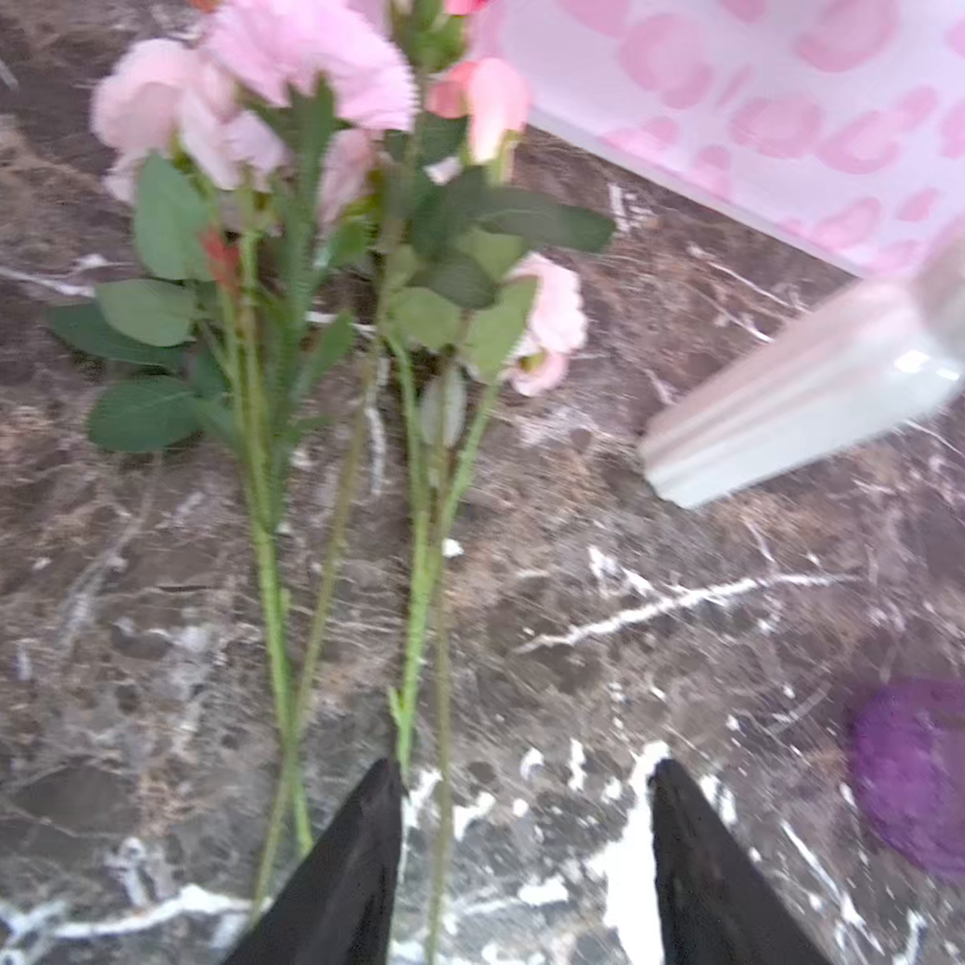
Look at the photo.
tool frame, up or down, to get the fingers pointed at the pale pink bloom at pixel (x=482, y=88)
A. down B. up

B. up

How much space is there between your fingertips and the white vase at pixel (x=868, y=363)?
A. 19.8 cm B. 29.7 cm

A. 19.8 cm

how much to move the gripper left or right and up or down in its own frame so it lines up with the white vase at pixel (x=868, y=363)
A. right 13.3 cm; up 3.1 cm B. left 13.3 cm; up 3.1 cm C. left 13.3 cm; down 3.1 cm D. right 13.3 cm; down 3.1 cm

A. right 13.3 cm; up 3.1 cm

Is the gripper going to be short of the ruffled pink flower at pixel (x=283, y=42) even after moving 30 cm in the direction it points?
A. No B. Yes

A. No

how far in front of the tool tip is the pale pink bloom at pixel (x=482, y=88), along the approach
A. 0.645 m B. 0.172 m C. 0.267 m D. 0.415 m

C. 0.267 m

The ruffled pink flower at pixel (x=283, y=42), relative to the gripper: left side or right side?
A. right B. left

B. left

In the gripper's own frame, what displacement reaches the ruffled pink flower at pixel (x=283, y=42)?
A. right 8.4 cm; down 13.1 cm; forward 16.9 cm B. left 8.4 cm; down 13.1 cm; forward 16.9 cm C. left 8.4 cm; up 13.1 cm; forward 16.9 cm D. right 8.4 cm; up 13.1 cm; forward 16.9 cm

C. left 8.4 cm; up 13.1 cm; forward 16.9 cm

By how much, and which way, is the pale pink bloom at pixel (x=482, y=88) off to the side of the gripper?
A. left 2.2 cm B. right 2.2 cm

A. left 2.2 cm

